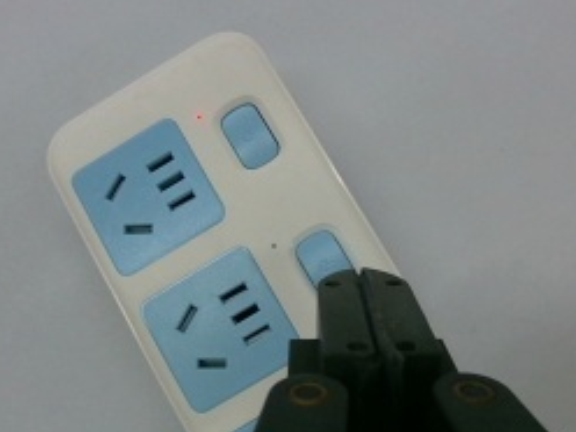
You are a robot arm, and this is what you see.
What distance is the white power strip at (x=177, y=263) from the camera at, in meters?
0.136 m
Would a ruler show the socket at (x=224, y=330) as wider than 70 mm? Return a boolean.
False
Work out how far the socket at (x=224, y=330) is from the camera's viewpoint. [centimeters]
13.4 cm
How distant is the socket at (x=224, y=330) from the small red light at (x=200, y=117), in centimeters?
6.0 cm
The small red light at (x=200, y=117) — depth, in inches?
5.5 in
